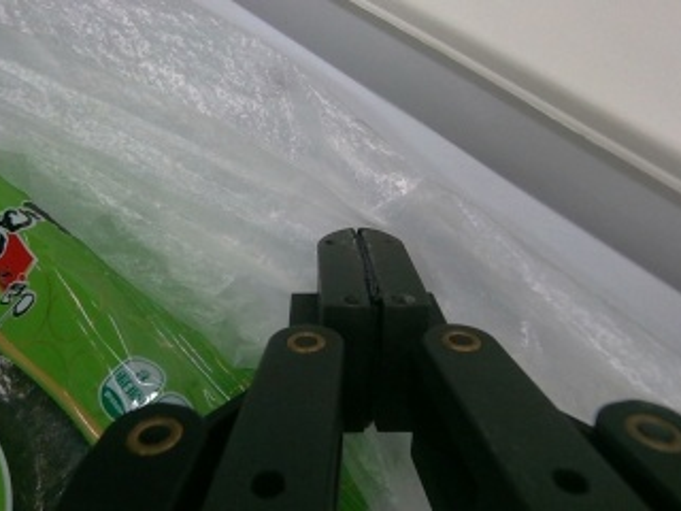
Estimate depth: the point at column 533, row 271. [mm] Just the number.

113

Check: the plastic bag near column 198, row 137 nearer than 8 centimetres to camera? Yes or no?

no

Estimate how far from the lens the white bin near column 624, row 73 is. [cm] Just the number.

13

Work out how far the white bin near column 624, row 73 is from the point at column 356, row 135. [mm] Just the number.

77

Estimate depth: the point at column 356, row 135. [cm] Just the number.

13

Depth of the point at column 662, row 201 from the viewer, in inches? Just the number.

5

